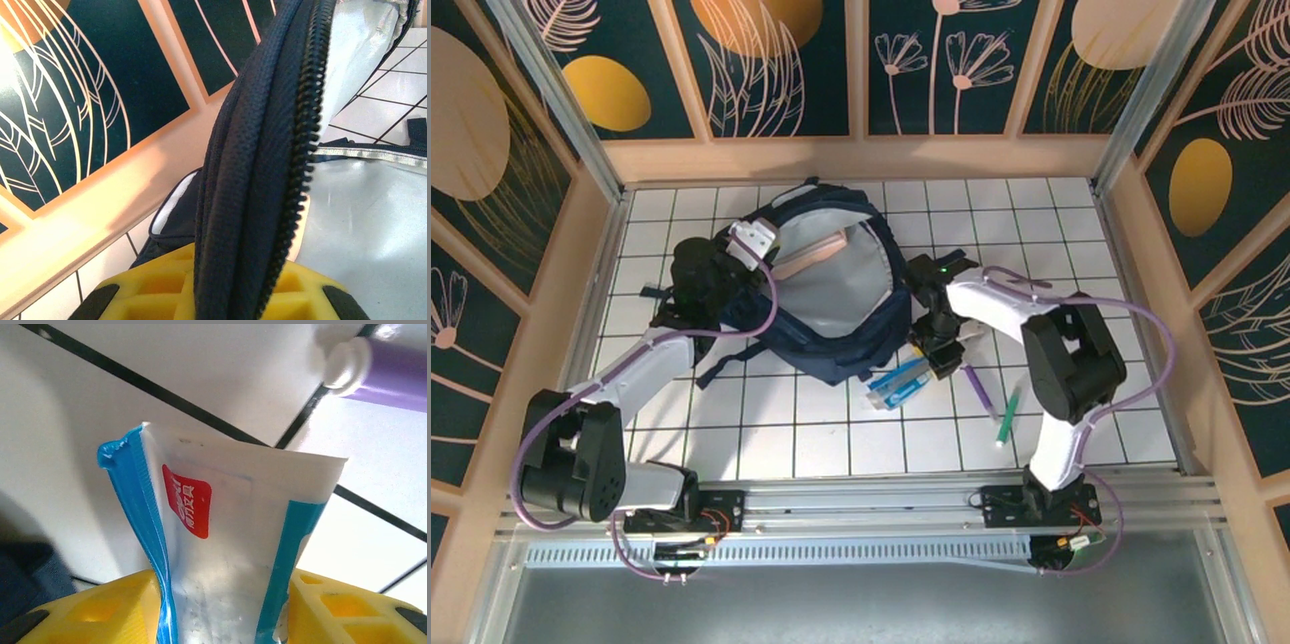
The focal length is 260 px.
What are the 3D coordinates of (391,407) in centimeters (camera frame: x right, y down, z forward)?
(5.9, -2.6, 8.7)

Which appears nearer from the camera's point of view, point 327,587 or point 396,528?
point 327,587

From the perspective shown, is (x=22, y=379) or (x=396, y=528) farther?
(x=396, y=528)

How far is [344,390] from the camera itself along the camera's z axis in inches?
2.90

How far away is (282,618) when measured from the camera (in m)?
0.08

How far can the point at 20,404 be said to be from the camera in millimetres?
83

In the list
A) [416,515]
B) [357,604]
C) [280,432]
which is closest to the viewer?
[357,604]

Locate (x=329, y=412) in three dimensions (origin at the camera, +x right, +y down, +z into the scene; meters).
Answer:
(0.039, -0.025, 0.087)

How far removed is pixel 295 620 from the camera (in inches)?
3.06

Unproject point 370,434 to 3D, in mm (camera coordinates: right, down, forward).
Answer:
(55, -18, 91)

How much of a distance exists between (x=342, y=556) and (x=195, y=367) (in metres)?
0.11

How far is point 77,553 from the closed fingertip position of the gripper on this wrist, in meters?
0.07

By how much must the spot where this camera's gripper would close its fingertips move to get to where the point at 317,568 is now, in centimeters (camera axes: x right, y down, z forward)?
(4.9, 0.5, 3.5)

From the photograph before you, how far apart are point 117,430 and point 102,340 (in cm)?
2.7

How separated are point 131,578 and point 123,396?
57 millimetres

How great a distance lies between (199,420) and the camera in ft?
0.29

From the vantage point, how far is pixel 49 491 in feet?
0.33

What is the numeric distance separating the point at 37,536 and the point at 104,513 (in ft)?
0.11

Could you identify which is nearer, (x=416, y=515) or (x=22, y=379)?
(x=22, y=379)

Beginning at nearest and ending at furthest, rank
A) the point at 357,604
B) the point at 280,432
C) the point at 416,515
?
the point at 357,604, the point at 280,432, the point at 416,515

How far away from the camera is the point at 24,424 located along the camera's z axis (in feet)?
0.28

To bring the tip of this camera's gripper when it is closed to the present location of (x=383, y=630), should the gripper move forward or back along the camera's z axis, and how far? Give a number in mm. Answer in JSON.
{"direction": "back", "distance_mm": 36}

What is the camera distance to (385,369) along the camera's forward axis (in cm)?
7.0

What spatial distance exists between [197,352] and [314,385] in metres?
0.04

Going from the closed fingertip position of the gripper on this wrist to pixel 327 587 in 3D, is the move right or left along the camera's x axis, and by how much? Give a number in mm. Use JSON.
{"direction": "right", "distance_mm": 30}

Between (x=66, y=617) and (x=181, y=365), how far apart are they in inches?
2.93

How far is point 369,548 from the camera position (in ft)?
0.40
